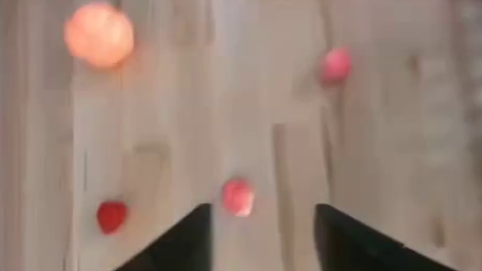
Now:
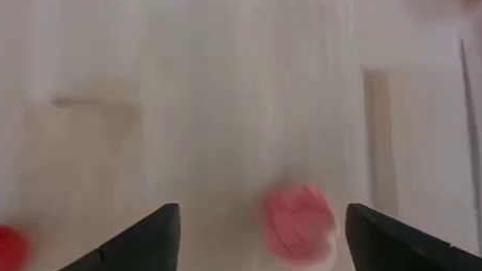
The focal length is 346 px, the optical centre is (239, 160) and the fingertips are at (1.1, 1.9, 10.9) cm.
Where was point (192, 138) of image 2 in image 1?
[194, 161]
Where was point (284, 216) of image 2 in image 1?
[229, 192]
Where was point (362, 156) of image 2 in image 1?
[271, 164]
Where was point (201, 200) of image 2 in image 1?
[199, 189]
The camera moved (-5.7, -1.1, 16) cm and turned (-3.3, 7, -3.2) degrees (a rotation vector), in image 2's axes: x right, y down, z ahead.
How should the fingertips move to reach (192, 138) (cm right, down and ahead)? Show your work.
Match in image 1: (194, 161)
Lens distortion: small
With the camera's turn undone = (194, 161) rotated by (3.3, -7, 3.2) degrees = (151, 137)
Disparity in x = 151 - 192 = -41 px
Pixels from centre = 151 - 239 = -88 px
Depth = (focal length * move right - pixels from centre * move ahead) / disparity = (346 * (-5.7) - (-88) * 16) / (-41) = (-1972.2 - (-1408)) / (-41) = -564.2 / (-41) = 13.8 cm
Right of the camera = (x - centre x) * depth / focal length = (192 - 239) * 13.8 / 346 = -1.9 cm
Down from the camera = (y - centre y) * depth / focal length = (138 - 160) * 13.8 / 346 = -0.9 cm
From the fingertips = (right, down, depth) - fingertips = (-1.9, -0.9, 13.8) - (1.1, 1.9, 10.9) = (-3.0, -2.8, 2.9) cm
Between the fingers? no
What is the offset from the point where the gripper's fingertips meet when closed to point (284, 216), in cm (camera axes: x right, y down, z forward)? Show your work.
Match in image 1: (229, 192)
Lens distortion: small
With the camera's turn undone = (229, 192) rotated by (3.3, -7, 3.2) degrees = (185, 170)
Disparity in x = 185 - 284 = -99 px
Pixels from centre = 185 - 239 = -54 px
Depth = (focal length * move right - pixels from centre * move ahead) / disparity = (346 * (-5.7) - (-54) * 16) / (-99) = (-1972.2 - (-864)) / (-99) = -1108.2 / (-99) = 11.2 cm
Right of the camera = (x - centre x) * depth / focal length = (284 - 239) * 11.2 / 346 = 1.5 cm
Down from the camera = (y - centre y) * depth / focal length = (216 - 160) * 11.2 / 346 = 1.8 cm
From the fingertips = (right, down, depth) - fingertips = (1.5, 1.8, 11.2) - (1.1, 1.9, 10.9) = (0.4, -0.1, 0.3) cm
Between the fingers? yes
